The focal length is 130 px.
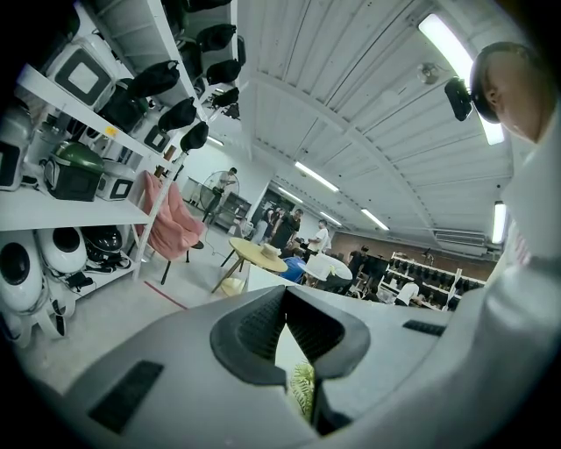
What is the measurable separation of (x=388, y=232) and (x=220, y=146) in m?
6.701

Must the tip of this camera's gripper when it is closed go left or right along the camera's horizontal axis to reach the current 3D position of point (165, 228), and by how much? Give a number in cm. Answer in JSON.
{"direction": "left", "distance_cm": 105.4}

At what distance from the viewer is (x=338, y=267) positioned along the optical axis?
2017mm

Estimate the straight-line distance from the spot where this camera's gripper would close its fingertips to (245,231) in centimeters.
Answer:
471.8

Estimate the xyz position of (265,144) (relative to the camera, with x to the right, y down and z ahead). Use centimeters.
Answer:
(-48.6, -223.3, 347.5)

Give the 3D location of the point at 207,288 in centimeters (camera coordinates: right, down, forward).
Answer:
(-90.3, 80.3, 138.0)

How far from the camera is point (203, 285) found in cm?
138.5

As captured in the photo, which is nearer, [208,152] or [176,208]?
[176,208]

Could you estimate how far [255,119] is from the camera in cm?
261.0

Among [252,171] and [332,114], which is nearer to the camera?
[332,114]

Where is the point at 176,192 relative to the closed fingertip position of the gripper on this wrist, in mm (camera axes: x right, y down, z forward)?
(-1365, -431, 1312)

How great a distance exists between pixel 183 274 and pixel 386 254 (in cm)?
542.9

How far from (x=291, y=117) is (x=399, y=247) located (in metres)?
4.940

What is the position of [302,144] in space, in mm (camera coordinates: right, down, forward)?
(479, -1793, 2785)

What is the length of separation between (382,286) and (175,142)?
837.7 cm

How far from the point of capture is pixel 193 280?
135.2 cm

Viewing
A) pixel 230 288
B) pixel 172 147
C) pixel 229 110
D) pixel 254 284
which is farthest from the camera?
pixel 229 110

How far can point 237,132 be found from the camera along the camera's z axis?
11.783 ft

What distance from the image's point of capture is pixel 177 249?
1.084 metres

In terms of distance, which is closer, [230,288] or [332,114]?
[230,288]

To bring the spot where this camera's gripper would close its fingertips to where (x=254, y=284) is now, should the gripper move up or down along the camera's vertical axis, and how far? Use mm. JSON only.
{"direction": "down", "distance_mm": 200}

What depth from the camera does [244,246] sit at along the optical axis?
1164 millimetres

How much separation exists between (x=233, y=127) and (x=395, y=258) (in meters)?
6.352

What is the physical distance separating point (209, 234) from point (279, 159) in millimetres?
2807

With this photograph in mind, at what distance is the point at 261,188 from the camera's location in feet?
14.559

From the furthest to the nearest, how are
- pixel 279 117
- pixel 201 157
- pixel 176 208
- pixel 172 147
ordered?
pixel 201 157 → pixel 172 147 → pixel 279 117 → pixel 176 208

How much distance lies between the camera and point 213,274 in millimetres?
1701
